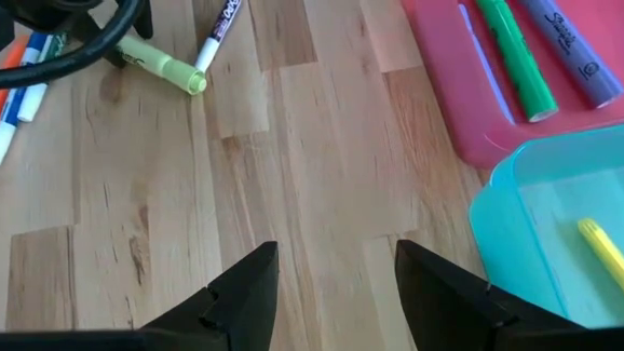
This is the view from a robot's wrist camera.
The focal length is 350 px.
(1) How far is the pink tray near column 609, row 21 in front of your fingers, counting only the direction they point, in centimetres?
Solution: About 20.4 centimetres
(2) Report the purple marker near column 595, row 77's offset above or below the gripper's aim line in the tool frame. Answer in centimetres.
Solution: Up: 4.7 centimetres
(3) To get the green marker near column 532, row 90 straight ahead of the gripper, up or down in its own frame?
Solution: Up
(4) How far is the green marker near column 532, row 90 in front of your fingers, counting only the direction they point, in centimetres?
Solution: About 14.9 centimetres
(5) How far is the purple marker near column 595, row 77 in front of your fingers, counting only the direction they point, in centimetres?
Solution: About 15.4 centimetres
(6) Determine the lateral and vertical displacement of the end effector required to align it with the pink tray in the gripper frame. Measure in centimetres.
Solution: Right: 22.2 centimetres / up: 8.7 centimetres
